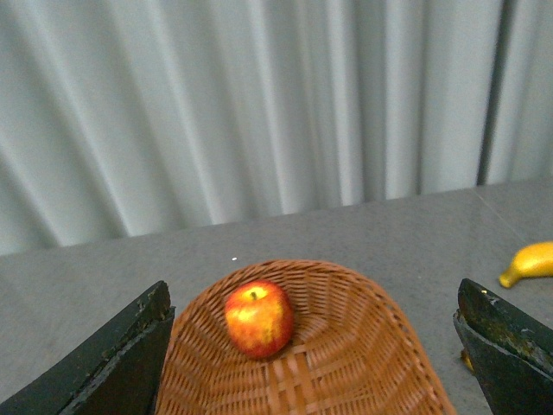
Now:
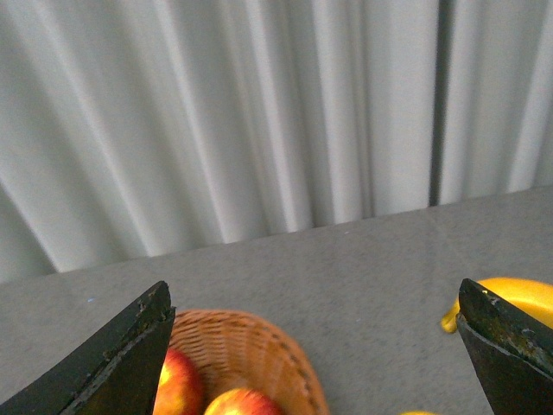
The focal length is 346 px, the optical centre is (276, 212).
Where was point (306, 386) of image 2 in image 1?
[393, 316]
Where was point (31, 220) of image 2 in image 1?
[114, 186]
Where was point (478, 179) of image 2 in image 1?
[525, 161]
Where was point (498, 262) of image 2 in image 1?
[549, 233]
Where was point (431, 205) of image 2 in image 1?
[478, 185]
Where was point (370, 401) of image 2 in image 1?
[439, 339]
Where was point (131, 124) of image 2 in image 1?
[210, 100]
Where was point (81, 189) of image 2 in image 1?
[157, 161]
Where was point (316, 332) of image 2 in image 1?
[382, 286]
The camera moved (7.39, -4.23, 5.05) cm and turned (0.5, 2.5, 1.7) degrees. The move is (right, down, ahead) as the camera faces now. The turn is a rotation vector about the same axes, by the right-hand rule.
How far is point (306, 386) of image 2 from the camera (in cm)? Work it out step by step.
Match in image 1: (393, 316)
Lens distortion: small
Without the rotation = (393, 316) rotated by (-0.5, -2.5, -1.7) degrees = (380, 315)
Shift in x = 380 - 306 = 74 px
Pixels from centre = 380 - 276 = 104 px
Depth = (focal length * move right - pixels from centre * move ahead) / shift = (346 * 7.39 - 104 * 5.05) / 74 = (2556.94 - 525.2) / 74 = 2031.74 / 74 = 27.5 cm
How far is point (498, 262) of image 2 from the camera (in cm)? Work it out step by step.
Match in image 1: (549, 233)
Lens distortion: small
Without the rotation = (549, 233) rotated by (-0.5, -2.5, -1.7) degrees = (526, 228)
Shift in y = 228 - 262 = -34 px
Pixels from centre = 228 - 212 = 16 px
Depth = (focal length * move down - pixels from centre * move ahead) / shift = (346 * (-4.23) - 16 * 5.05) / (-34) = (-1463.58 - 80.8) / (-34) = -1544.38 / (-34) = 45.4 cm
